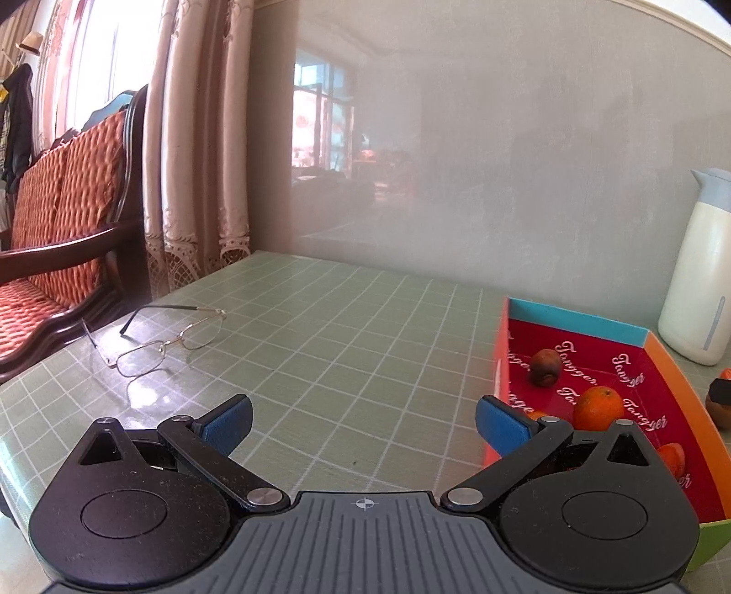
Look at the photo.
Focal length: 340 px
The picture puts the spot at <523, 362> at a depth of 30.0 cm.
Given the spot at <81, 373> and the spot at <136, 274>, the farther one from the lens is the spot at <136, 274>.
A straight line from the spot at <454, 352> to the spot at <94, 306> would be 70.6 cm long.
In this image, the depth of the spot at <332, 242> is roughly 59.7 cm.
